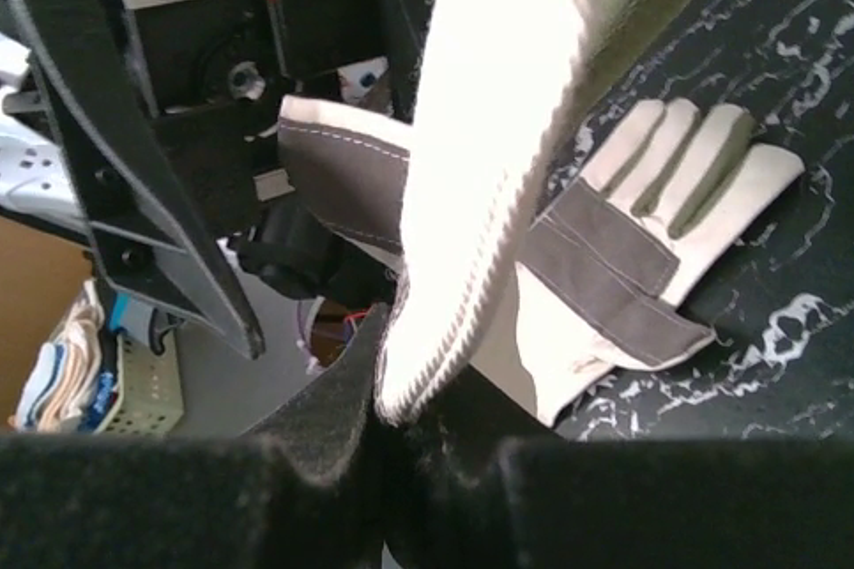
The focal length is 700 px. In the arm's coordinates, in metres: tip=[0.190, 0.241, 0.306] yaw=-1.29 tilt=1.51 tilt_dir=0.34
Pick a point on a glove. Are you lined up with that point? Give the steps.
Glove: at (671, 191)
Where the gripper would land if lowered vertically: (839, 532)
Error right in the picture ≈ -0.030 m
Error up in the picture ≈ 0.210 m
Picture right, in the arm's axes = (cos(yaw), sin(yaw)) = (cos(-1.29), sin(-1.29)) = (0.277, -0.961)
Picture up, in the arm's axes = (-sin(yaw), cos(yaw)) = (0.961, 0.277)
Move = error right × picture right + error up × picture up = -0.030 × (0.277, -0.961) + 0.210 × (0.961, 0.277) = (0.193, 0.087) m
Target = tip + move = (0.190, 0.241) + (0.193, 0.087) = (0.383, 0.328) m
Distance to move = √(0.193² + 0.087²) = 0.212 m
Lined up (within 0.02 m)? 0.212 ≥ 0.02, so no
